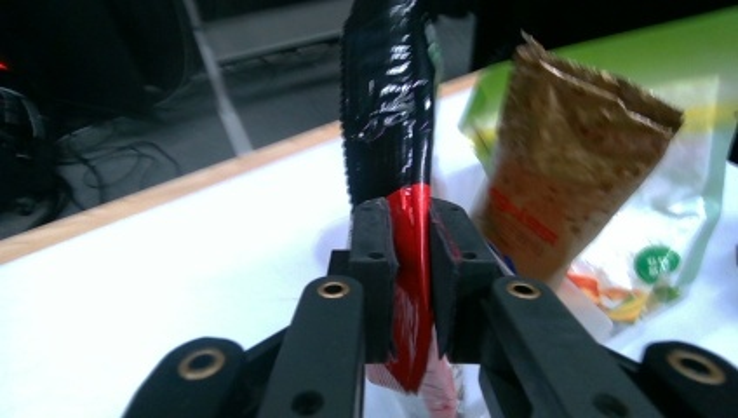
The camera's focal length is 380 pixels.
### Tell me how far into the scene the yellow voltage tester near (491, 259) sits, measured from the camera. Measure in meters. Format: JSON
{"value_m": null}

